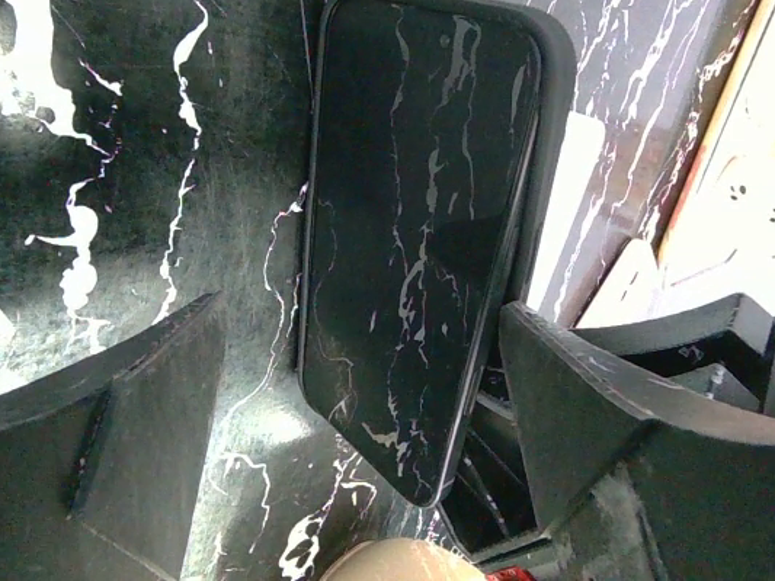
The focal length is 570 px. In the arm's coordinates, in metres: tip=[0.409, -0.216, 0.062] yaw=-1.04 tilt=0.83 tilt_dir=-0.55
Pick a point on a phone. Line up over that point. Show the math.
Phone: pixel (415, 233)
Spot straight below the gripper: (259, 241)
Error right in the picture ≈ 0.016 m
Error up in the picture ≈ 0.017 m
Picture right, in the arm's axes = (cos(yaw), sin(yaw)) = (cos(-1.04), sin(-1.04)) = (0.506, -0.862)
Picture up, in the arm's axes = (-sin(yaw), cos(yaw)) = (0.862, 0.506)
Move = error right * picture right + error up * picture up = 0.016 * (0.506, -0.862) + 0.017 * (0.862, 0.506) = (0.023, -0.005) m
New position = tip + move = (0.409, -0.216) + (0.023, -0.005) = (0.432, -0.221) m
Length of the move = sqrt(0.023^2 + (-0.005)^2) = 0.024 m
Lined up before the move (within 0.02 m)? 0.024 >= 0.02, so no
